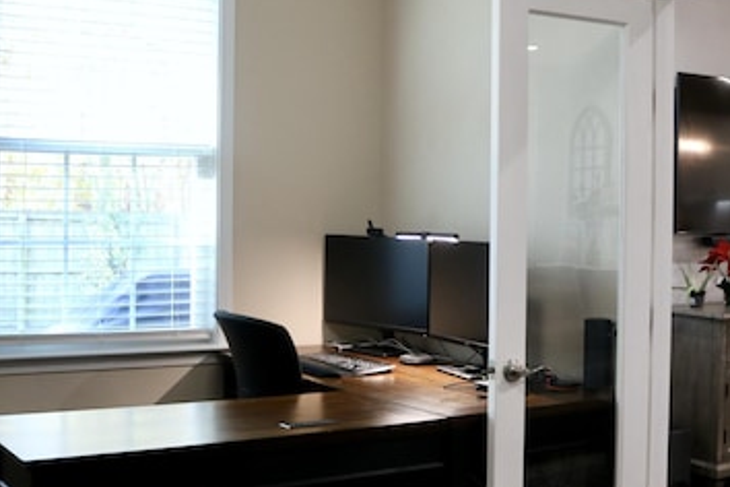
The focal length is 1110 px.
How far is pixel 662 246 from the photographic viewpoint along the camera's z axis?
11.5 feet

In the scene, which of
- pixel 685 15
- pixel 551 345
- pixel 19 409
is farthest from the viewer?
pixel 685 15

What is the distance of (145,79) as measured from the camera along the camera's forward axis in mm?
4377

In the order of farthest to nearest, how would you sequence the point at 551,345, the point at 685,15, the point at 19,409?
the point at 685,15 > the point at 19,409 > the point at 551,345

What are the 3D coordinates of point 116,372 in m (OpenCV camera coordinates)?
(-0.96, 0.50, 4.34)

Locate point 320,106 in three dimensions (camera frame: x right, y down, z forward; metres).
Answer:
(-0.19, -0.59, 4.77)

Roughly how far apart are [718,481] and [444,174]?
2023 mm

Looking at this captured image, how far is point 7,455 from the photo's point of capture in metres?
2.73

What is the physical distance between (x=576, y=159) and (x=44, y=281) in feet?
6.83

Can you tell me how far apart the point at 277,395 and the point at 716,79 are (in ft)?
9.92

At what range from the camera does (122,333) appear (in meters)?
4.38

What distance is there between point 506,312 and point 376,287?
1.40m

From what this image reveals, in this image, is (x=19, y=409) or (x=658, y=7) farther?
(x=19, y=409)

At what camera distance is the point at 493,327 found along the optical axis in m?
3.15

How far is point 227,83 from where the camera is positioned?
14.8 ft

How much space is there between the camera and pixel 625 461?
3482mm

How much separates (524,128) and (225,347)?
6.08ft

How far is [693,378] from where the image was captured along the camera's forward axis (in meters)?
5.23

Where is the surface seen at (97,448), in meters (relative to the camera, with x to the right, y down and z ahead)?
(-0.64, 0.49, 2.67)

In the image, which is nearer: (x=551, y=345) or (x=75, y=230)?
(x=551, y=345)

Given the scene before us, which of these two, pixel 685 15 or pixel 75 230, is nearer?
pixel 75 230

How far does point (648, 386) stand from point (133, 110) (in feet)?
7.26

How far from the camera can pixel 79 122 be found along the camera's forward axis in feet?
14.0
